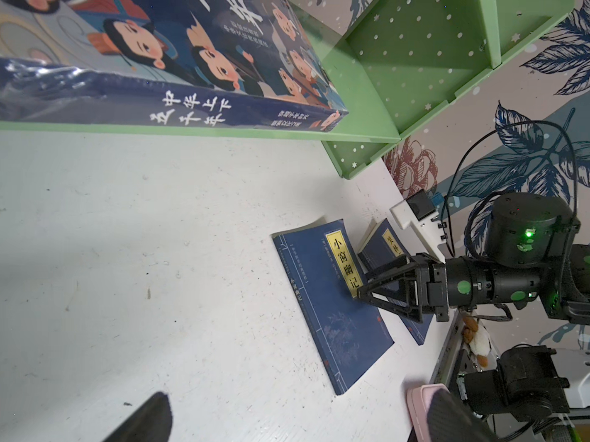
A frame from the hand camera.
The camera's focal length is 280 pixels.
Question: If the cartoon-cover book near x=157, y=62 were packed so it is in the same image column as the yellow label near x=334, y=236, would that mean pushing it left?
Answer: No

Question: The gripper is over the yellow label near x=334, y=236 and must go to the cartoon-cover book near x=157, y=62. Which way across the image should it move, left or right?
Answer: Left

